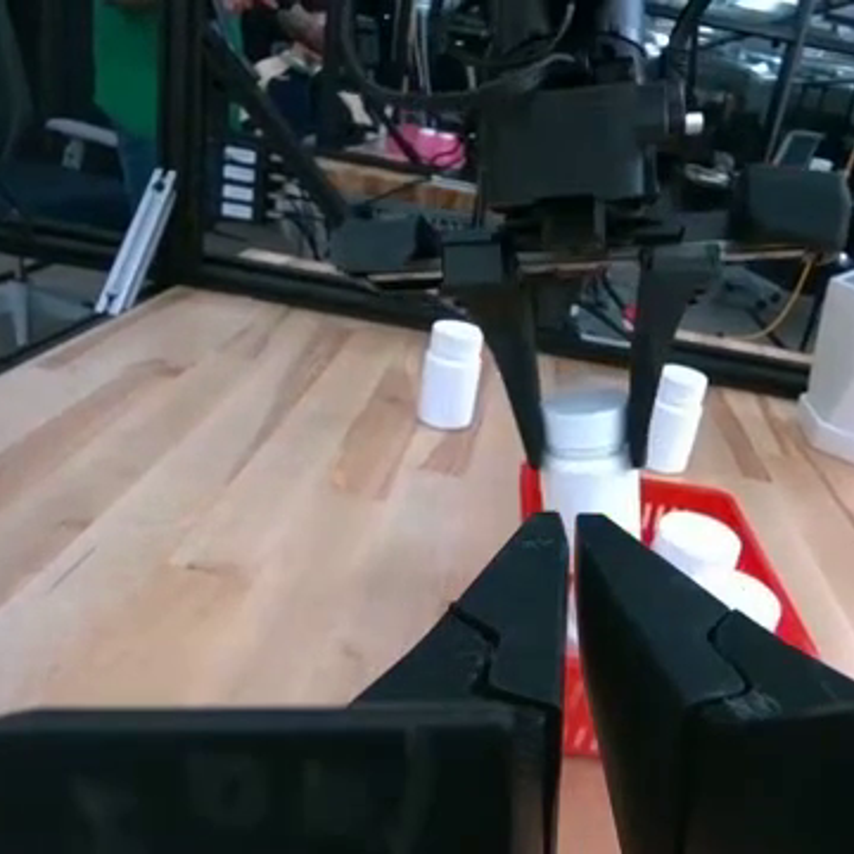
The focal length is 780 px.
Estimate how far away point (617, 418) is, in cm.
28.7
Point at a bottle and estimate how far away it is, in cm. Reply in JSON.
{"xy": [451, 359], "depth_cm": 54.0}
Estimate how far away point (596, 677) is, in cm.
9.0
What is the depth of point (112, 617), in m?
0.33
